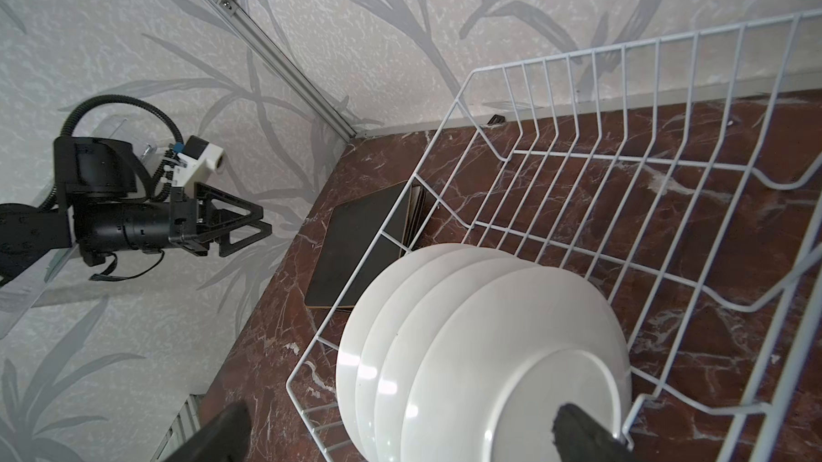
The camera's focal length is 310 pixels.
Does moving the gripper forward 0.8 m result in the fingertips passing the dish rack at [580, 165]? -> yes
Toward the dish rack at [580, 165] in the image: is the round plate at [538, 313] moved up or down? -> up
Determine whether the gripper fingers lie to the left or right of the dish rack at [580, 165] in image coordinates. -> left
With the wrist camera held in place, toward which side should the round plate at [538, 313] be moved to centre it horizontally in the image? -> left
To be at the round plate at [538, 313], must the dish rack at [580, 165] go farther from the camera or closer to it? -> closer
